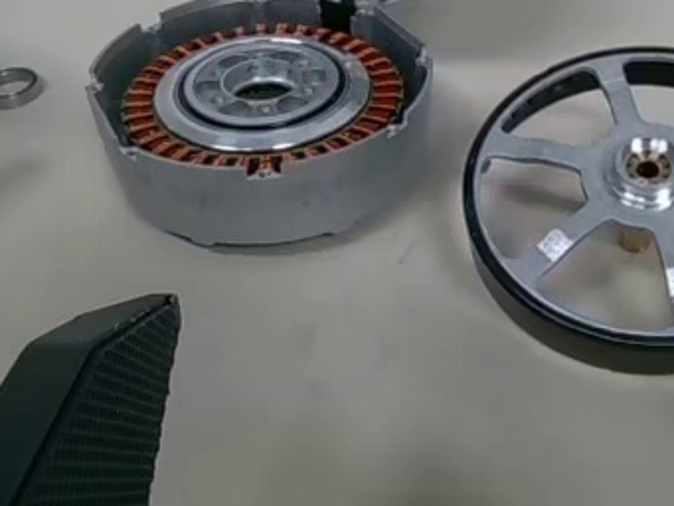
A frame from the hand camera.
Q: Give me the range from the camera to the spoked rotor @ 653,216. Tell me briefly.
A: The distance between the lens and the spoked rotor @ 653,216 is 169 millimeters.
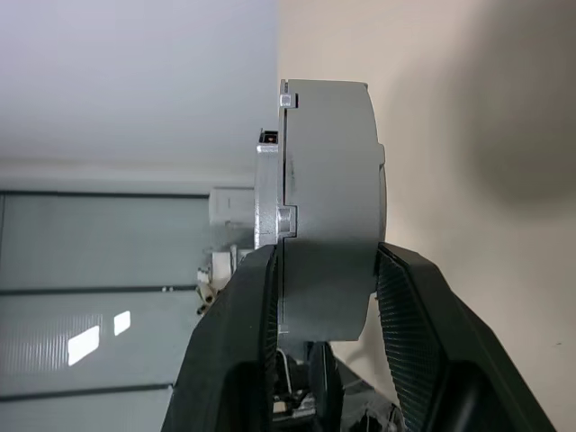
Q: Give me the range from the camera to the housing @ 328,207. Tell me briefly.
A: The distance between the lens and the housing @ 328,207 is 91 millimeters.
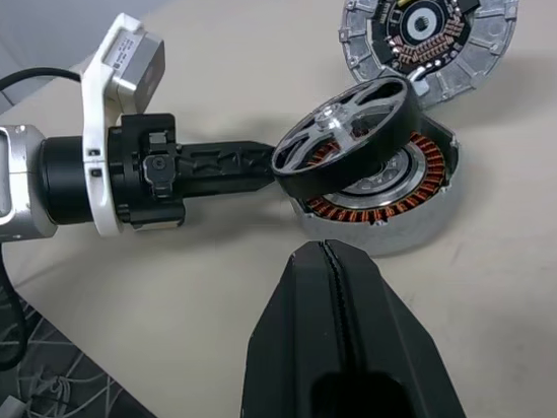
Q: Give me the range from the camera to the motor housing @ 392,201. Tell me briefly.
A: The distance between the lens and the motor housing @ 392,201 is 193 millimeters.
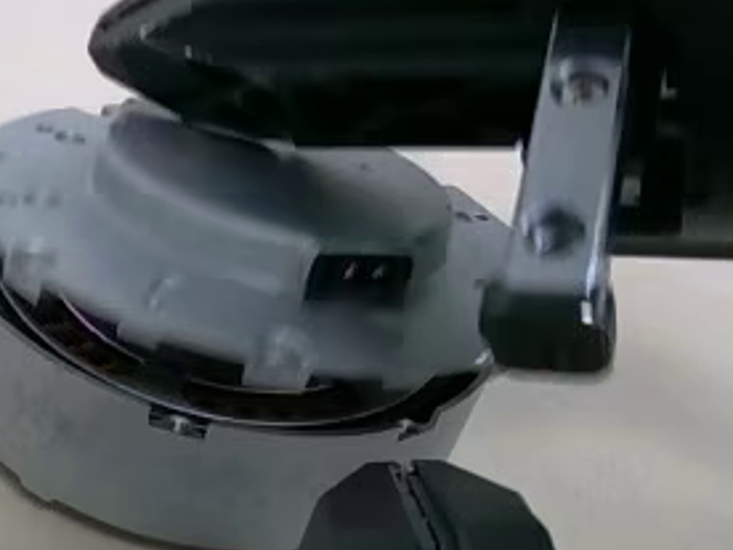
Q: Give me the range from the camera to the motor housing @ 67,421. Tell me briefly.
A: The distance between the lens and the motor housing @ 67,421 is 145 millimeters.
